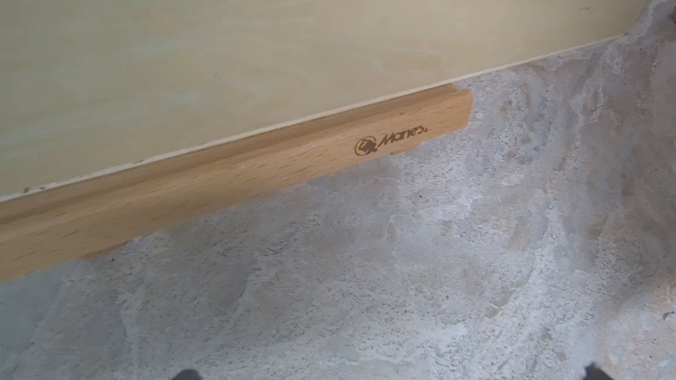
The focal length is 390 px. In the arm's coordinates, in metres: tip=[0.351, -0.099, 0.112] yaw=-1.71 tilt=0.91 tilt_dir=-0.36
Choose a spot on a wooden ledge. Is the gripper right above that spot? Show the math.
Wooden ledge: pixel (215, 187)
Going straight down, the gripper lands at: (340, 359)
Offset right in the image ≈ -0.058 m
Offset up in the image ≈ 0.059 m
Image right, in the arm's axes = (cos(yaw), sin(yaw)) = (cos(-1.71), sin(-1.71)) = (-0.139, -0.990)
Image up, in the arm's axes = (-sin(yaw), cos(yaw)) = (0.990, -0.139)
Move = offset right * image right + offset up * image up = -0.058 * (-0.139, -0.990) + 0.059 * (0.990, -0.139) = (0.066, 0.049) m
Target = tip + move = (0.351, -0.099) + (0.066, 0.049) = (0.417, -0.050) m
Length of the move = sqrt(0.066^2 + 0.049^2) = 0.082 m
Lined up (within 0.02 m)? 0.082 >= 0.02, so no
